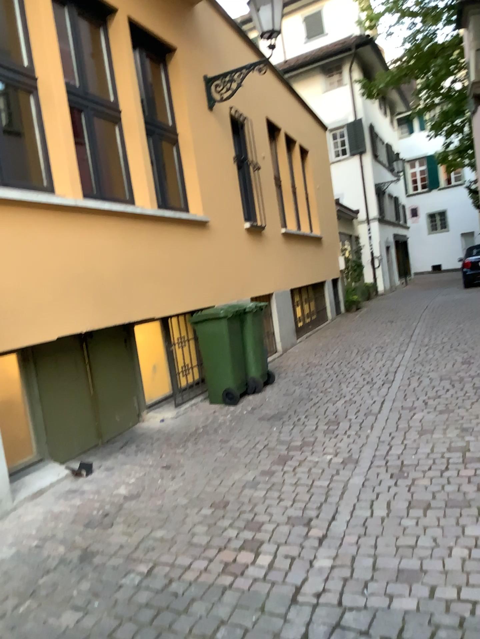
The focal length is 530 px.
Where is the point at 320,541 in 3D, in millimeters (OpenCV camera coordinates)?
(402, 1137, 2631)

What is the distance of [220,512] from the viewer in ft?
10.1

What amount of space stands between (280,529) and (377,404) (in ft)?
7.54

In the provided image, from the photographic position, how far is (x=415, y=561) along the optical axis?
234 cm

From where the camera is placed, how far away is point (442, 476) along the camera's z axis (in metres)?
3.14

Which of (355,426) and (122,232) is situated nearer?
(355,426)

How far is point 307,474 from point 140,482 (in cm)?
115

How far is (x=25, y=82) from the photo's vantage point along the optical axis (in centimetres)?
420

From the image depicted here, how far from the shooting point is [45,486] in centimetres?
370

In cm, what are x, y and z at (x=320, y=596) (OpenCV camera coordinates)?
(34, 118, 221)

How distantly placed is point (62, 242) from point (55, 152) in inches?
32.9

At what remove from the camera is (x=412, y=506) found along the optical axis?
2838mm

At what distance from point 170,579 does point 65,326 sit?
87.9 inches

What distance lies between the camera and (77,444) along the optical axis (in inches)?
177

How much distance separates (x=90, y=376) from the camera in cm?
473

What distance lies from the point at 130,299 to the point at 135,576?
2809 millimetres

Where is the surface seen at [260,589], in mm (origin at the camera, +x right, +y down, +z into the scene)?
(92, 1202, 2303)

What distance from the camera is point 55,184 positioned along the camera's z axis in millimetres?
4371

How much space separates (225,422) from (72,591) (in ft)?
8.36
